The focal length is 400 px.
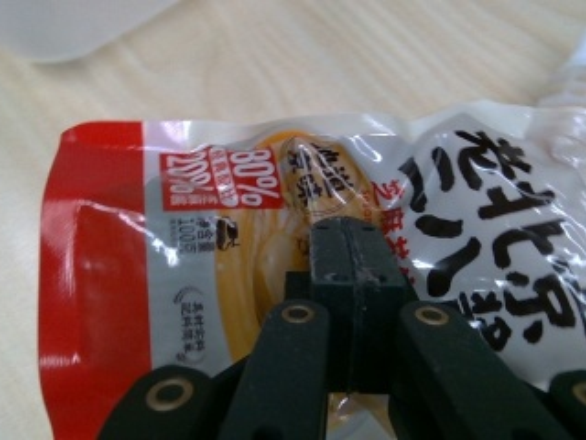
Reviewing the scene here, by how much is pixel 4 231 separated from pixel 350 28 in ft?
0.429

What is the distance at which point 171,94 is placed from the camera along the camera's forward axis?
0.440ft

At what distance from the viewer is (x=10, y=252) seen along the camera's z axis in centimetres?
11.7

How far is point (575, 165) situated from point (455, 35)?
0.066 metres

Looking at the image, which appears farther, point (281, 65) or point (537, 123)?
point (281, 65)

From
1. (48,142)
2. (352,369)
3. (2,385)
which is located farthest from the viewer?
(48,142)

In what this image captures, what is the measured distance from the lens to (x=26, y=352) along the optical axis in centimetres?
10.8

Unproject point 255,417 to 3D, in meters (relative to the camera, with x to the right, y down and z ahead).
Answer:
(-0.005, 0.024, 0.049)

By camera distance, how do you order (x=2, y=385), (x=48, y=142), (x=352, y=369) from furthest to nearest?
(x=48, y=142), (x=2, y=385), (x=352, y=369)

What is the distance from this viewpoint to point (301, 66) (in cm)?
13.7

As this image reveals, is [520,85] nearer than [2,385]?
No

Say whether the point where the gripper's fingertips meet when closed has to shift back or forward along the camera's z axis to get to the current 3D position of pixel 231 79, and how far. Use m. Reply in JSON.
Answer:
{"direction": "forward", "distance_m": 0.024}

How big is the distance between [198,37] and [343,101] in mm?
57

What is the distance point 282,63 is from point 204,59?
0.027 meters

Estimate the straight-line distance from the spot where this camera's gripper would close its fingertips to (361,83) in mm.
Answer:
59

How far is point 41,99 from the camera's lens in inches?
5.27

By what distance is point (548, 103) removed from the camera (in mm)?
127

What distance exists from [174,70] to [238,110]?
28mm

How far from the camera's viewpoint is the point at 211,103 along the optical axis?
5.23 inches

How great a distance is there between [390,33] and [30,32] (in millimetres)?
127

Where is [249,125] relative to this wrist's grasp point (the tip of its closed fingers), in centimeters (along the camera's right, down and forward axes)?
(-2.5, -3.7, 1.5)

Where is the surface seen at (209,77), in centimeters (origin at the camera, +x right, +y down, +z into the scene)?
(-2.8, -4.8, 13.6)

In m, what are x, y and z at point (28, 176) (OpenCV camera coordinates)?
(-0.082, -0.013, 0.125)

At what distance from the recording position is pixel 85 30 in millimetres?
139

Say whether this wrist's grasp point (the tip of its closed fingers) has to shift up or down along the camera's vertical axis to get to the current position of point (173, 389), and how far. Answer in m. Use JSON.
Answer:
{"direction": "down", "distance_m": 0.017}

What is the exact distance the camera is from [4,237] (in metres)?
0.119

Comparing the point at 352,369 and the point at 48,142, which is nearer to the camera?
the point at 352,369
